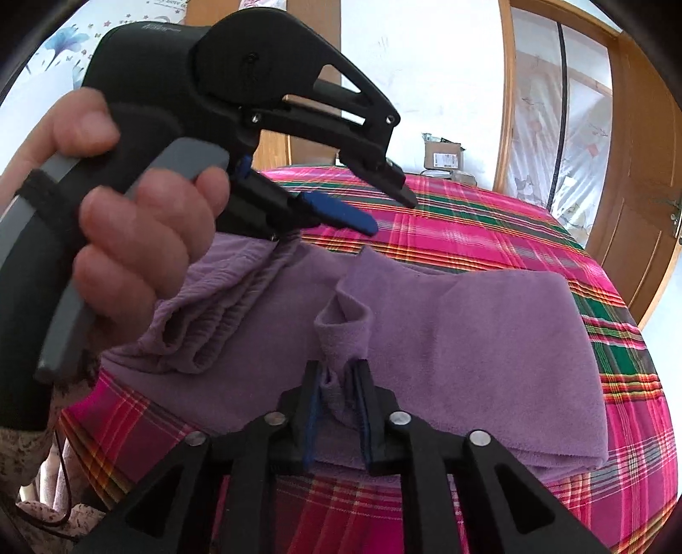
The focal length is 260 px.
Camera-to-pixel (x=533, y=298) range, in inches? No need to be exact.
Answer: Approx. 6 inches.
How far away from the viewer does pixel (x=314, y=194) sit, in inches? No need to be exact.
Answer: Approx. 6 inches.
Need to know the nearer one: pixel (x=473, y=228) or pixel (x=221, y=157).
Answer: Pixel (x=221, y=157).
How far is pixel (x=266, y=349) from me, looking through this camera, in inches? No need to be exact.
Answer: Approx. 6 inches.
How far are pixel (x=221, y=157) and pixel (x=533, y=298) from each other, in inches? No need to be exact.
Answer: Approx. 8 inches.
